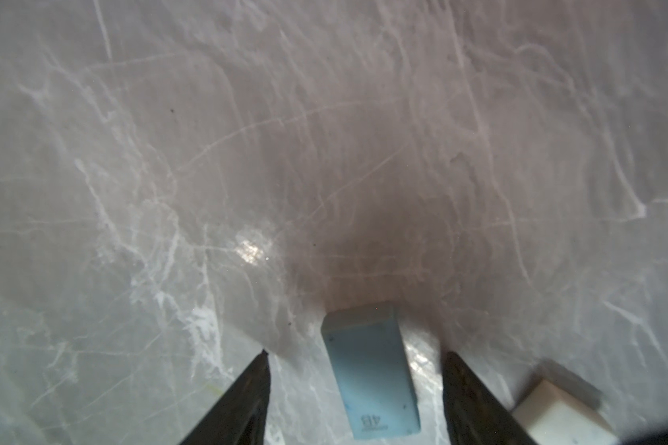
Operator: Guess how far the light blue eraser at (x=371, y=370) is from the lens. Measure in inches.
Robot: 3.5 in.
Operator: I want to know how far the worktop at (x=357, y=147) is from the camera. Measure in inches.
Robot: 3.3 in.
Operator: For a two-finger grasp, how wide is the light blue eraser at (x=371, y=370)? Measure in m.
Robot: 0.026 m.
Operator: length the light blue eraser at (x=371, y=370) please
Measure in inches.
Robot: 1.8 in.
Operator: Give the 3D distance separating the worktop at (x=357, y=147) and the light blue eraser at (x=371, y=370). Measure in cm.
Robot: 6.9 cm.
